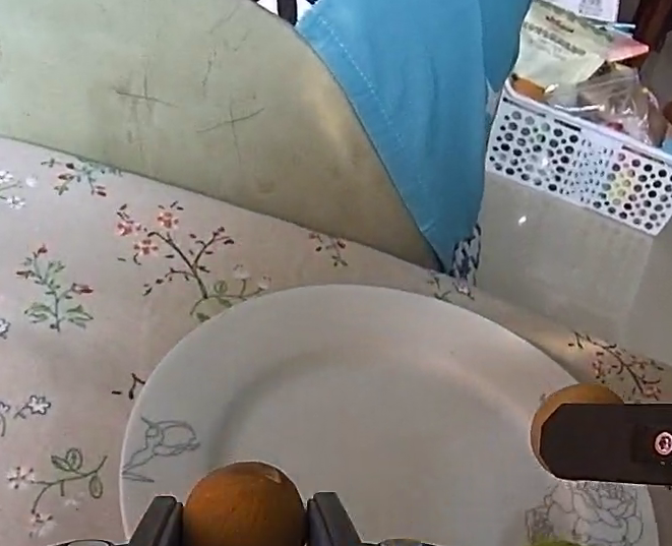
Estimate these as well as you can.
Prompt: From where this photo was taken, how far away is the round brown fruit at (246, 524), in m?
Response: 0.132 meters

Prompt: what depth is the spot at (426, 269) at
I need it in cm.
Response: 37.4 centimeters

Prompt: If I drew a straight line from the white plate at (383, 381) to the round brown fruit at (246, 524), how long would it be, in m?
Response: 0.183 meters

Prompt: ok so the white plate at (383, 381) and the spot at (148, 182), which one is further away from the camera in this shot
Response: the spot at (148, 182)

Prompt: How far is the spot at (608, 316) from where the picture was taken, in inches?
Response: 41.9 inches

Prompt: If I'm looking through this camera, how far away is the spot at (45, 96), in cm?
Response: 37.1 centimeters

